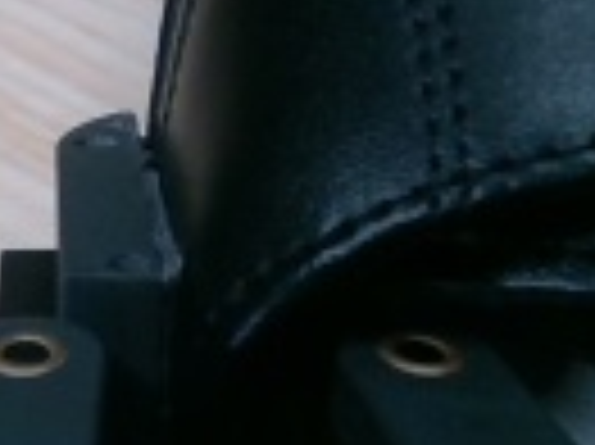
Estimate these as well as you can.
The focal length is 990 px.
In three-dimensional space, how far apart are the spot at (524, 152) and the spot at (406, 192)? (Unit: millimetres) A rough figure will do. In the real scene, the spot at (524, 152) and the spot at (406, 192) are separated by 9 mm, point to point.
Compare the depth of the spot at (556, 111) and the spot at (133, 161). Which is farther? From the camera's viewpoint, the farther of the spot at (556, 111) and the spot at (133, 161) is the spot at (133, 161).
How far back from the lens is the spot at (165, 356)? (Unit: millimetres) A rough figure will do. The depth of the spot at (165, 356) is 84 mm.
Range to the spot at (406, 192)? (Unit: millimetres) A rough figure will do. Along the camera's viewing axis, the spot at (406, 192) is 75 mm out.
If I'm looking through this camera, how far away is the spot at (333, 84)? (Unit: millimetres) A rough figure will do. The distance between the lens and the spot at (333, 84) is 80 mm.
